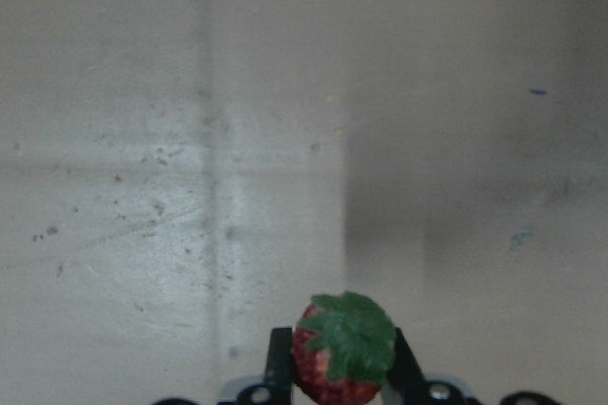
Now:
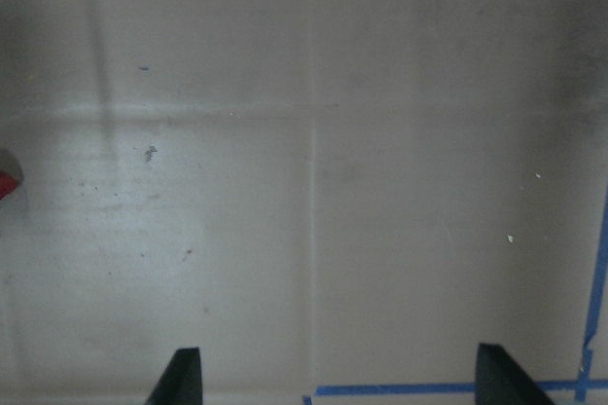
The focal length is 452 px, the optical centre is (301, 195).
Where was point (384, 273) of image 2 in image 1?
out of view
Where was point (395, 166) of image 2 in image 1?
out of view
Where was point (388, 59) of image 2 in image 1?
out of view
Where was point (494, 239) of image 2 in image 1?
out of view
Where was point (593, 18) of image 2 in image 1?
out of view
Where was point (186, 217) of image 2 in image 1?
out of view
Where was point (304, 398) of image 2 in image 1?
out of view
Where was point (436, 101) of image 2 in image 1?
out of view
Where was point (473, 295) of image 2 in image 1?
out of view
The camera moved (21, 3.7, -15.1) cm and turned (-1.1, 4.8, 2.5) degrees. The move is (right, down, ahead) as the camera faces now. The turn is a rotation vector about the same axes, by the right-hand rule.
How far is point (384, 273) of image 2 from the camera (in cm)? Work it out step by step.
In image 1: out of view, so can't triangulate
Depth ≈ 36.3 cm
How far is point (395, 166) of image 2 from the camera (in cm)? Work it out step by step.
In image 1: out of view, so can't triangulate
Depth ≈ 34.2 cm
